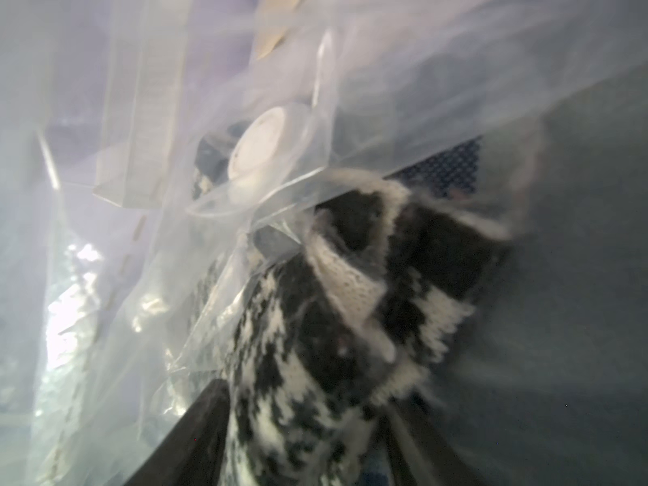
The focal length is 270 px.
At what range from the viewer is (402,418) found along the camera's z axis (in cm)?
7.7

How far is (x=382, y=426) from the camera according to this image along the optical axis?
86 millimetres

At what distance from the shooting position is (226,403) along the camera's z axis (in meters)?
0.092

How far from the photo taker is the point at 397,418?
0.078 m

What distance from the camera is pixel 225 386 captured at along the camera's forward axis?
0.091 m

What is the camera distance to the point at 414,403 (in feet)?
0.274

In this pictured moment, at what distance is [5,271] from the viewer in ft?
1.373

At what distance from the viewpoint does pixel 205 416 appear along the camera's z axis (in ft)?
0.244

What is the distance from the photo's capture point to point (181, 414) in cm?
31.2
